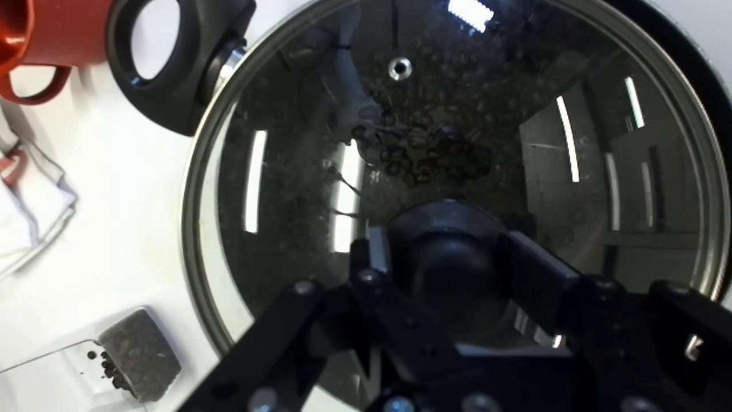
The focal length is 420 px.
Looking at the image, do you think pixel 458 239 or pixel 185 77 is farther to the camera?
pixel 185 77

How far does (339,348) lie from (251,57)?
5.32 inches

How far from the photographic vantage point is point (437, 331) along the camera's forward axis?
9.5cm

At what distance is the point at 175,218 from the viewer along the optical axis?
36.5 centimetres

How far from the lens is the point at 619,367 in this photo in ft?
0.277

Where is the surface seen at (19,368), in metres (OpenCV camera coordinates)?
(-0.397, 0.186, 0.481)

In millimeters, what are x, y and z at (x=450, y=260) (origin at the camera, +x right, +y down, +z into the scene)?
(30, 19, 149)

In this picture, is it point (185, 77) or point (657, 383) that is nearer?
point (657, 383)

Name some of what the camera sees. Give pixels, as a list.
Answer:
- clear plastic tub (138, 357)

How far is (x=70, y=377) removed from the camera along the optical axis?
1.537 feet

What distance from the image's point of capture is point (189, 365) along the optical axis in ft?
1.385

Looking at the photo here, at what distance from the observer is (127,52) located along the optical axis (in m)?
0.182

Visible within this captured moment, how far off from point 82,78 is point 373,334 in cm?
35.3

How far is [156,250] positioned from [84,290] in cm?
10.2

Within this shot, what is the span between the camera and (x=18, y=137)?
358mm

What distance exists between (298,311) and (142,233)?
12.86 inches

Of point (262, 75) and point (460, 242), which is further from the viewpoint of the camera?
point (262, 75)

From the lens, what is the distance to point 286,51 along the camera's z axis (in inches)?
7.54
